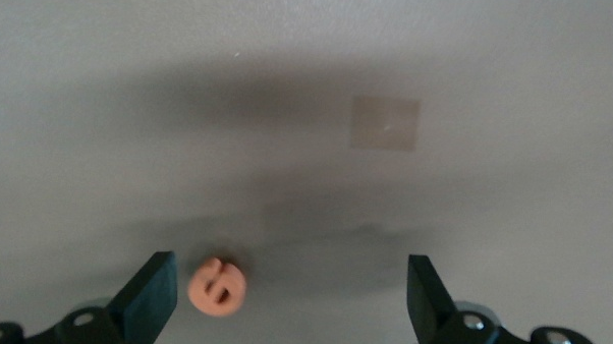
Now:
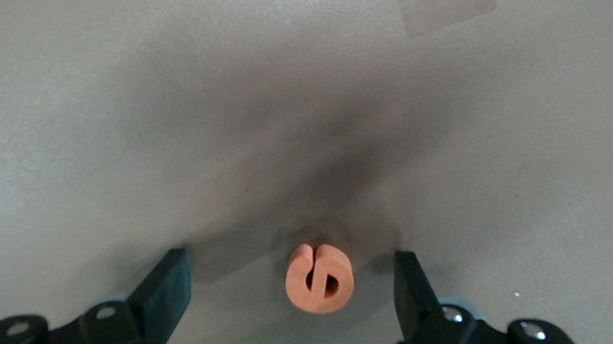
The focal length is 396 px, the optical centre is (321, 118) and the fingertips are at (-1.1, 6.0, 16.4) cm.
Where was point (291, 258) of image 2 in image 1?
[202, 265]
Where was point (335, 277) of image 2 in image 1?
[229, 292]
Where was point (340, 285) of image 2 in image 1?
[232, 299]
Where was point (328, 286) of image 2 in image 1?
[223, 297]
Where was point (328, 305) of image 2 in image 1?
[220, 311]
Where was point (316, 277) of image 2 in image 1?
[215, 287]
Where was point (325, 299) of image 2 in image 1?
[218, 306]
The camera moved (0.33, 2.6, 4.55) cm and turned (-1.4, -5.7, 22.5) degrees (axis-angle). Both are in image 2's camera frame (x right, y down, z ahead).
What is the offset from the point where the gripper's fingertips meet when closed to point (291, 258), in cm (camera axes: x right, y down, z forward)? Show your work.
Same point in image 1: (202, 265)
Lens distortion: small, but the shift is too small to rely on once the turn is undone
Estimated depth ≈ 14.8 cm
Right of the camera = (x - centre x) × depth / focal length = (291 - 321) × 14.8 / 396 = -1.1 cm
Down from the camera = (y - centre y) × depth / focal length = (258 - 118) × 14.8 / 396 = 5.2 cm
From the fingertips = (right, down, depth) - fingertips = (-1.1, 5.2, 14.8) - (-1.1, 6.0, 16.4) = (0.0, -0.8, -1.6) cm
Between the fingers? yes
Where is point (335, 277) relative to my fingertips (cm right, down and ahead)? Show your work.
Same point in image 1: (229, 292)
Lens distortion: small, but the shift is too small to rely on once the turn is undone
Estimated depth ≈ 14.4 cm
Right of the camera = (x - centre x) × depth / focal length = (335 - 321) × 14.4 / 396 = 0.5 cm
Down from the camera = (y - centre y) × depth / focal length = (277 - 118) × 14.4 / 396 = 5.8 cm
From the fingertips = (right, down, depth) - fingertips = (0.5, 5.8, 14.4) - (-1.1, 6.0, 16.4) = (1.6, -0.2, -2.0) cm
Between the fingers? yes
